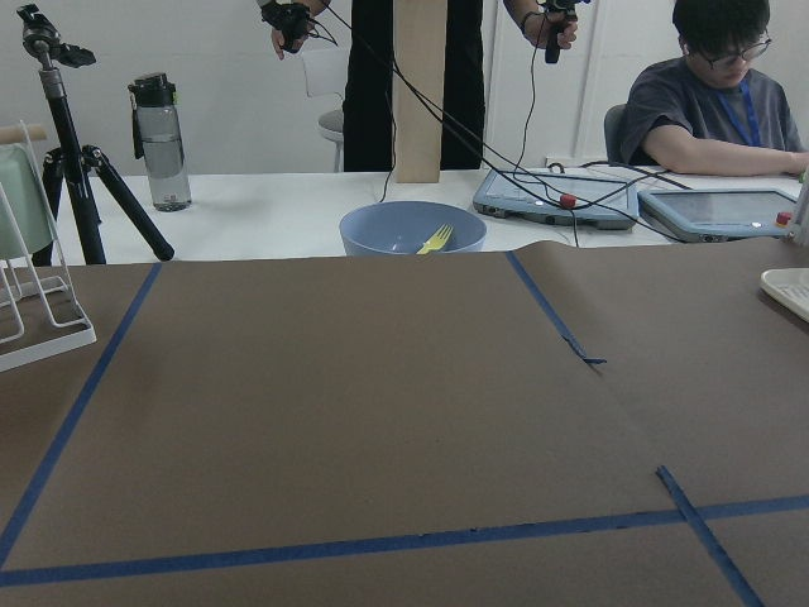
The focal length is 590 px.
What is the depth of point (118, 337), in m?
0.519
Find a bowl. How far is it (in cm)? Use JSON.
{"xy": [383, 228], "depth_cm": 84.0}
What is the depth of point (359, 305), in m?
0.579
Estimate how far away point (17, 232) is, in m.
0.476
